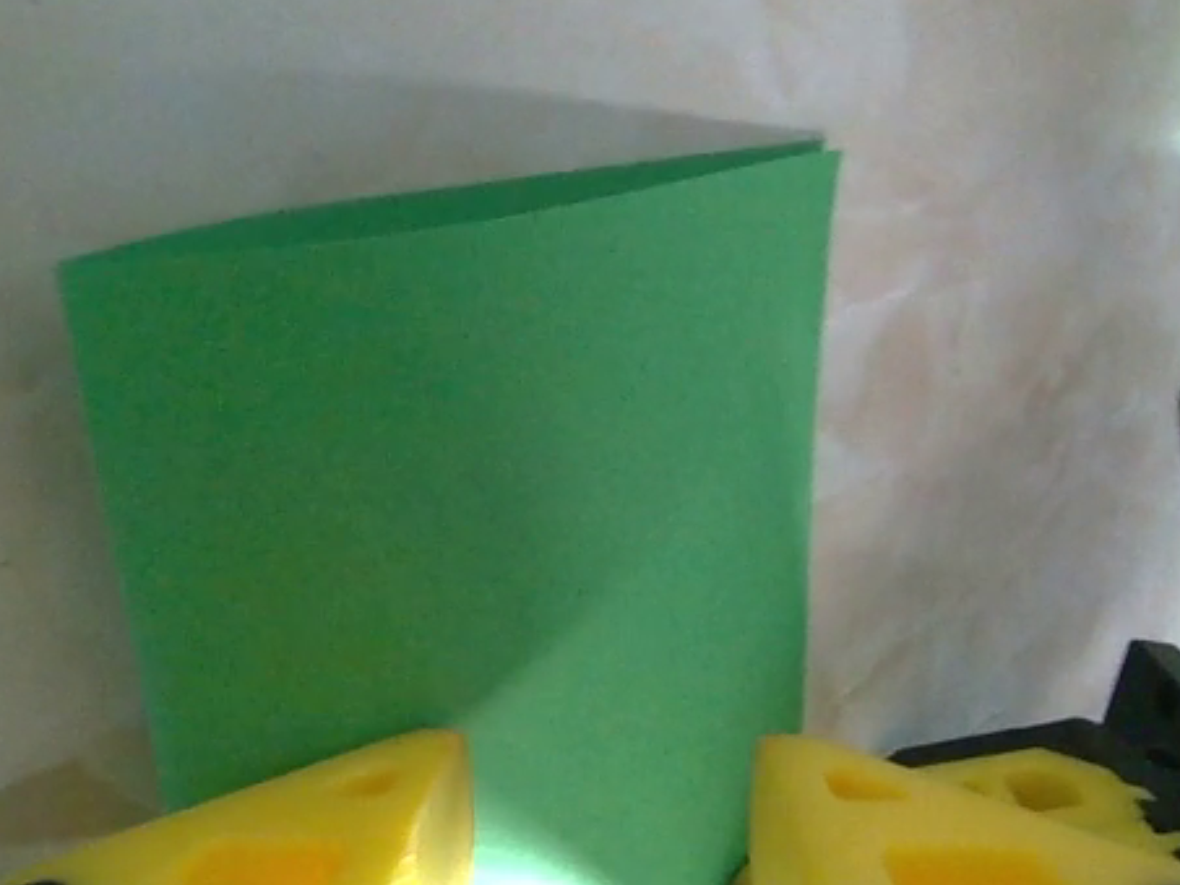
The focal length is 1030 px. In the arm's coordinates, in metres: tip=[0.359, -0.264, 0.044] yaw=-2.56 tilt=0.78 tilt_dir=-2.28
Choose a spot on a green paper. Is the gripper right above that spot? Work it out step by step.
Green paper: at (454, 459)
Going straight down, the gripper lands at: (489, 705)
Offset right in the image ≈ -0.004 m
Offset up in the image ≈ 0.028 m
Image right, in the arm's axes = (cos(yaw), sin(yaw)) = (cos(-2.56), sin(-2.56)) = (-0.836, -0.549)
Image up, in the arm's axes = (-sin(yaw), cos(yaw)) = (0.549, -0.836)
Move = offset right · image right + offset up · image up = -0.004 · (-0.836, -0.549) + 0.028 · (0.549, -0.836) = (0.019, -0.021) m
New position = tip + move = (0.359, -0.264) + (0.019, -0.021) = (0.378, -0.285) m
Distance to move = √(0.019² + (-0.021)²) = 0.028 m
Lined up (within 0.02 m)? 0.028 ≥ 0.02, so no
